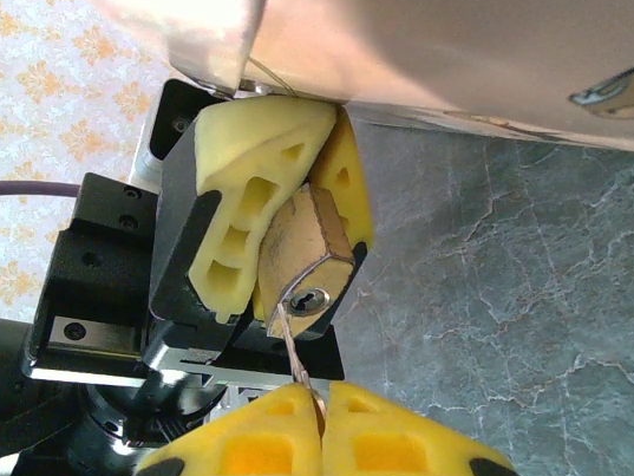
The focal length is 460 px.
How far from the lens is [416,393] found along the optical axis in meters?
0.187

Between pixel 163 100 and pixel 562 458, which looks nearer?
pixel 562 458

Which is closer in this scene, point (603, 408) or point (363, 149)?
point (603, 408)

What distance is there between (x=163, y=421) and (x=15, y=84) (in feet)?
2.149

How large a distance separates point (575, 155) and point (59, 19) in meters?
0.749

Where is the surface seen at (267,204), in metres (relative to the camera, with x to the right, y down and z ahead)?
(-0.013, -0.009, 0.120)

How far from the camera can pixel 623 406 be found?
0.350 ft

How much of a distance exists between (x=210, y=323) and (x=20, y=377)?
0.103 m

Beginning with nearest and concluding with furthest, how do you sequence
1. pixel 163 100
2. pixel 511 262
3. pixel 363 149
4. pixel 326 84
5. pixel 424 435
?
1. pixel 424 435
2. pixel 326 84
3. pixel 511 262
4. pixel 163 100
5. pixel 363 149

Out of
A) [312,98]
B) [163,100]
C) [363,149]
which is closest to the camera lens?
[312,98]

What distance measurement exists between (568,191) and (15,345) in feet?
0.684

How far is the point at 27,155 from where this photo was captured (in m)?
0.648

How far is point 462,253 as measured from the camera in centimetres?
16.9

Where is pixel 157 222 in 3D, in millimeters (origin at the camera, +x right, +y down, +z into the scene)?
(-48, -5, 140)

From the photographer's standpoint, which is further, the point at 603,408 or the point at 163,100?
the point at 163,100

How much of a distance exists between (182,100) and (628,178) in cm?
16.6

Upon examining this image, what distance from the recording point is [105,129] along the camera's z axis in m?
0.681

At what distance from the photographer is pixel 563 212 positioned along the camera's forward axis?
0.422 ft

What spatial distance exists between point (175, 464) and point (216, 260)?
0.212ft

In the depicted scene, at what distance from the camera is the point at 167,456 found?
66mm

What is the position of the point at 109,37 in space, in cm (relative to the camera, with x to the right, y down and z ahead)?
(-30.8, -29.8, 68.1)

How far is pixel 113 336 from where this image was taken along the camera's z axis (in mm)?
142

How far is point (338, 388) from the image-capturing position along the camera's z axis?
0.087m
